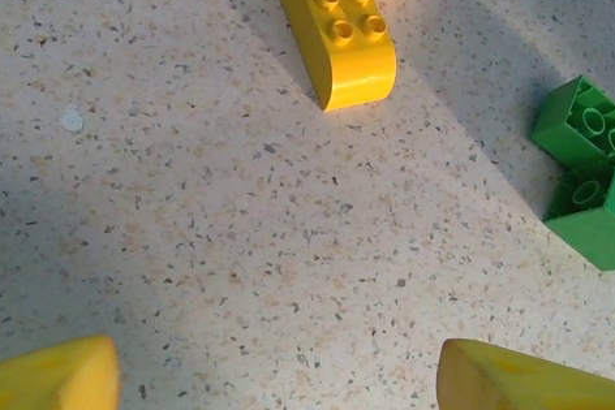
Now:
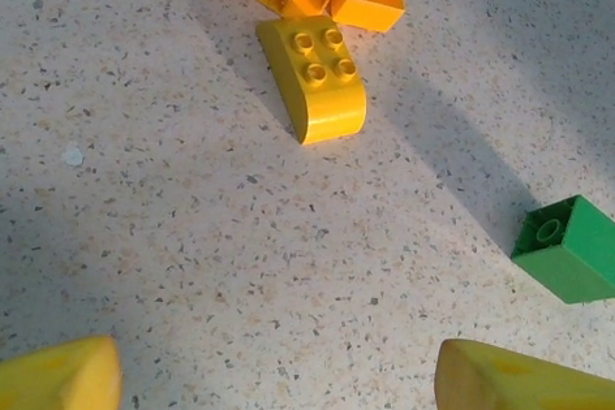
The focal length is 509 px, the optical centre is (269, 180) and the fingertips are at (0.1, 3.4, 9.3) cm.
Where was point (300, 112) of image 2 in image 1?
[323, 75]
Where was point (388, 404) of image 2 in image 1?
[415, 393]
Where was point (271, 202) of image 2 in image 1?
[291, 174]
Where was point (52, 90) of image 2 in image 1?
[48, 46]
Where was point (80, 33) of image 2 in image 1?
out of view
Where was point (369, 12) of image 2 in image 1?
out of view
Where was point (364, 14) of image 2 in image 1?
out of view
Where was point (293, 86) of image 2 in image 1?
[316, 45]
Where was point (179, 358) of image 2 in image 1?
[189, 344]
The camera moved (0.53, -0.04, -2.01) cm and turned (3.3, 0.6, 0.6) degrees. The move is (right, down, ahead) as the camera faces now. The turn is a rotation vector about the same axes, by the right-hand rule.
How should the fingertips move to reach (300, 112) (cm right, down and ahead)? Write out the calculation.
Same point in image 1: (323, 75)
Lens distortion: small
With the camera's turn undone = (323, 75) rotated by (-3.3, -0.6, -0.6) degrees = (316, 105)
Shift in x = 316 - 300 = 16 px
Pixels from centre = 316 - 269 = 47 px
Depth = (focal length × move right - pixels from centre × move ahead) / shift = (509 × 0.53 - 47 × (-2.01)) / 16 = (269.77 - (-94.47)) / 16 = 364.24 / 16 = 22.8 cm
Right of the camera = (x - centre x) × depth / focal length = (300 - 269) × 22.8 / 509 = 1.4 cm
Down from the camera = (y - centre y) × depth / focal length = (112 - 180) × 22.8 / 509 = -3.0 cm
From the fingertips = (right, down, depth) - fingertips = (1.4, -3.0, 22.8) - (0.1, 3.4, 9.3) = (1.3, -6.4, 13.5) cm
Is that point where the fingertips would close? no
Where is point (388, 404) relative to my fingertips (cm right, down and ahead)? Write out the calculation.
Same point in image 1: (415, 393)
Lens distortion: small
With the camera's turn undone = (415, 393) rotated by (-3.3, -0.6, -0.6) degrees = (415, 426)
Shift in x = 415 - 388 = 27 px
Pixels from centre = 415 - 269 = 146 px
Depth = (focal length × move right - pixels from centre × move ahead) / shift = (509 × 0.53 - 146 × (-2.01)) / 27 = (269.77 - (-293.46)) / 27 = 563.23 / 27 = 20.9 cm
Right of the camera = (x - centre x) × depth / focal length = (388 - 269) × 20.9 / 509 = 4.9 cm
Down from the camera = (y - centre y) × depth / focal length = (404 - 180) × 20.9 / 509 = 9.2 cm
From the fingertips = (right, down, depth) - fingertips = (4.9, 9.2, 20.9) - (0.1, 3.4, 9.3) = (4.8, 5.8, 11.6) cm
Is that point where the fingertips would close? no
